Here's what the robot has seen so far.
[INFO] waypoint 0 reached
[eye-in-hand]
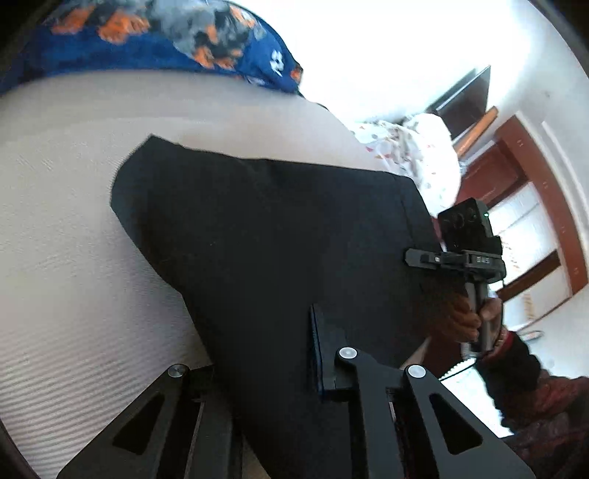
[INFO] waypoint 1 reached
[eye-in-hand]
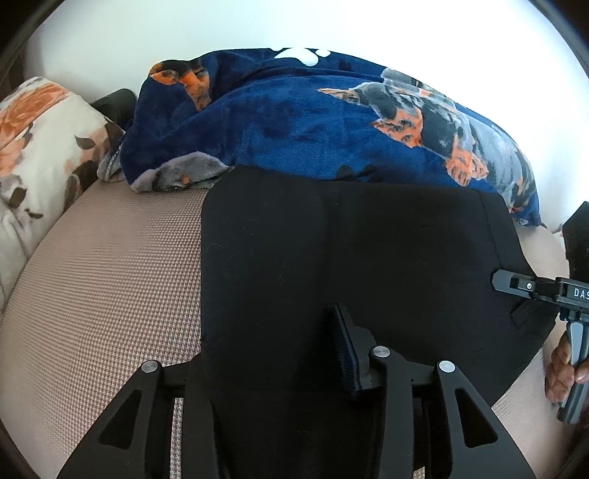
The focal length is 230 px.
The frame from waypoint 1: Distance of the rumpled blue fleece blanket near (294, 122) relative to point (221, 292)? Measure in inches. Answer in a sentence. The actual distance between point (221, 292) and the rumpled blue fleece blanket near (294, 122) is close to 6.4 inches.
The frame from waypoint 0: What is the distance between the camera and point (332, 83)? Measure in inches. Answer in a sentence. From the look of it, point (332, 83) is 24.3 inches from the camera.
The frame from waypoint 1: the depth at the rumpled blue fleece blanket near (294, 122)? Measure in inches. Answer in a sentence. The scene depth at the rumpled blue fleece blanket near (294, 122) is 7.2 inches.
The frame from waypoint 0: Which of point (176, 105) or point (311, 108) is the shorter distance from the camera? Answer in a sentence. Comparing how far point (176, 105) and point (311, 108) are from the camera, the nearer is point (176, 105).
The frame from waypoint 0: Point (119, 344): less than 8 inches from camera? yes
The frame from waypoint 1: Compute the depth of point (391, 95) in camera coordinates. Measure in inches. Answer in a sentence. Point (391, 95) is at a depth of 7.9 inches.
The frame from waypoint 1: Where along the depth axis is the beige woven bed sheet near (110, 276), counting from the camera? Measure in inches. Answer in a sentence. The depth of the beige woven bed sheet near (110, 276) is 5.2 inches.
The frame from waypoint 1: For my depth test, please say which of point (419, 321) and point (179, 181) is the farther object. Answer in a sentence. Of the two, point (419, 321) and point (179, 181), the farther is point (179, 181).
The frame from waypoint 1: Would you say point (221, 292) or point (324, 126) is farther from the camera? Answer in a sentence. Seen from the camera, of point (221, 292) and point (324, 126) the further one is point (324, 126).
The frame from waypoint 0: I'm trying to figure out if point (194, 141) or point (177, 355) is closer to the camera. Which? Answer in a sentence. The nearer to the camera, of point (194, 141) and point (177, 355), is point (177, 355).
